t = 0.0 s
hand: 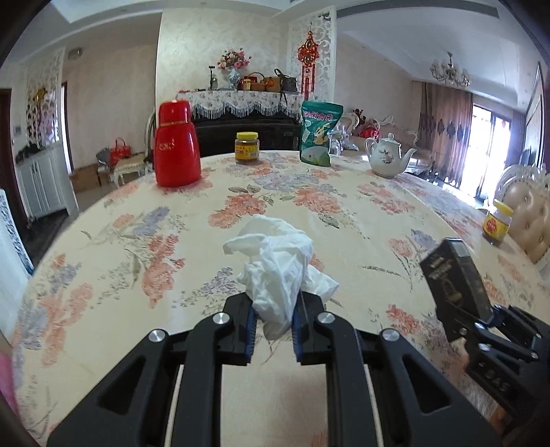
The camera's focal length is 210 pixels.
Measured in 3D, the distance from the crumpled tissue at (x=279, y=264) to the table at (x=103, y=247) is 35.7 cm.
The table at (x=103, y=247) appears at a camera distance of 28.0 cm.
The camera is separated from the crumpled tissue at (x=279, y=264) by 8.6 cm.
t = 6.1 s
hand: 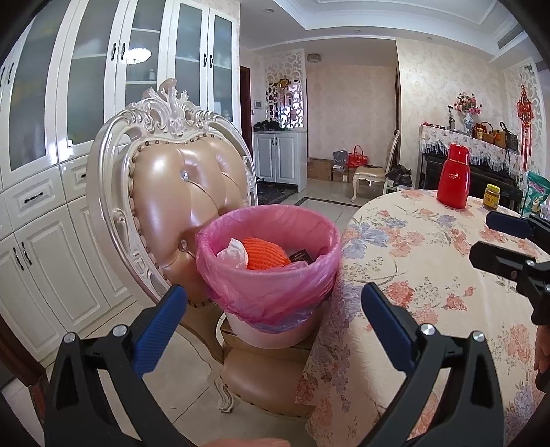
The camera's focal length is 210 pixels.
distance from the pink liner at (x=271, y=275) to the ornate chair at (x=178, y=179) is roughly 24.5 cm
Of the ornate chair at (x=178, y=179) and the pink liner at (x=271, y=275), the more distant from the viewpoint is the ornate chair.
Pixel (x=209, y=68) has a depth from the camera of 128.8 cm.
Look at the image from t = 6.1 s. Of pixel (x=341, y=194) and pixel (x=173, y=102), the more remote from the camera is pixel (x=341, y=194).
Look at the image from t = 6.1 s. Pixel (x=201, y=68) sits 122.4 cm from the camera.
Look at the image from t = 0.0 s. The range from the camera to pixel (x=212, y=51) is 186.9 cm.
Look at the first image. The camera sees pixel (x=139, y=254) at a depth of 27.9 cm.
